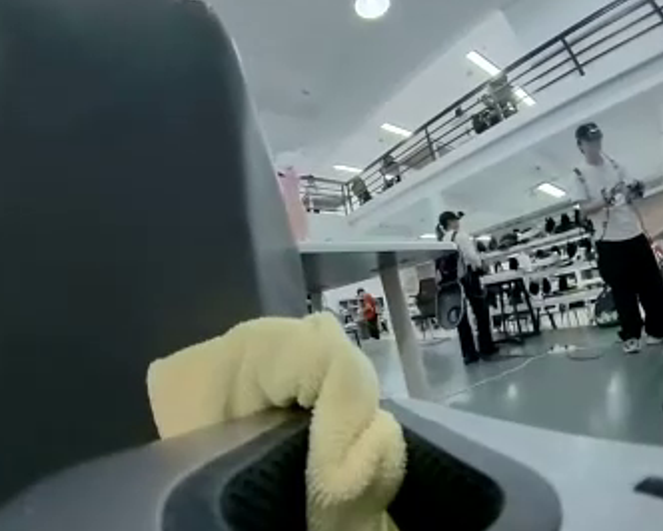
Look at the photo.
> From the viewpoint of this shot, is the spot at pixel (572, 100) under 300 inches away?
yes
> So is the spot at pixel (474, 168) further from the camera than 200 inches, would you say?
no
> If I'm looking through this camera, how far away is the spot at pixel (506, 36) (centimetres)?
445.5
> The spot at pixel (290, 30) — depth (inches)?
192.2
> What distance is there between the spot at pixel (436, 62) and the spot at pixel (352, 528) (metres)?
7.312
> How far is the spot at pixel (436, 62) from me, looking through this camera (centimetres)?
546.4
